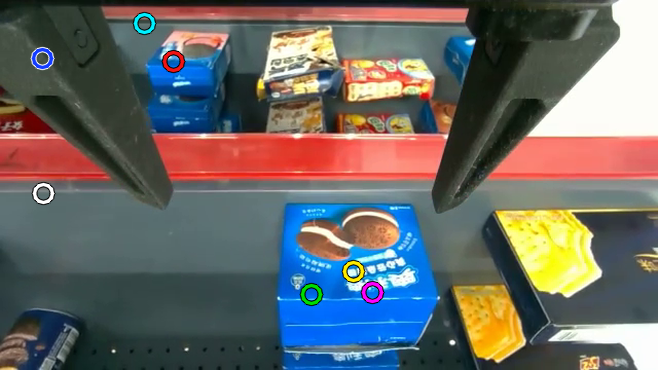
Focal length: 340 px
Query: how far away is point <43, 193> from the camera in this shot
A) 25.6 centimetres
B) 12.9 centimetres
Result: A
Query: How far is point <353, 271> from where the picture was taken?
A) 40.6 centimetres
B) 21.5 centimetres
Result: B
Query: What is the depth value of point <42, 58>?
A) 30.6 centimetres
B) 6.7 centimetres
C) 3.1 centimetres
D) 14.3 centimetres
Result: B
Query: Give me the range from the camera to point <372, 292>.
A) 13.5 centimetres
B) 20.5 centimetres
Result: B
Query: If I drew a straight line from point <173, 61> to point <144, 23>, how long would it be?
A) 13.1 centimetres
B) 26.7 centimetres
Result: A
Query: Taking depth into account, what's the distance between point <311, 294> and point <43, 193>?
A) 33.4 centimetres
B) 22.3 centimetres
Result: B
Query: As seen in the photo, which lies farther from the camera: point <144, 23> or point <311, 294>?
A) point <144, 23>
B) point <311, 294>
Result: A
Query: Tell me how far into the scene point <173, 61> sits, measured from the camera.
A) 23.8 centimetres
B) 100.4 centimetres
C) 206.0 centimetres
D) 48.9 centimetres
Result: D
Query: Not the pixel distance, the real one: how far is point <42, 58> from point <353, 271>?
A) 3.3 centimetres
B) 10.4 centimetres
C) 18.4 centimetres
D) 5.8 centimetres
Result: C
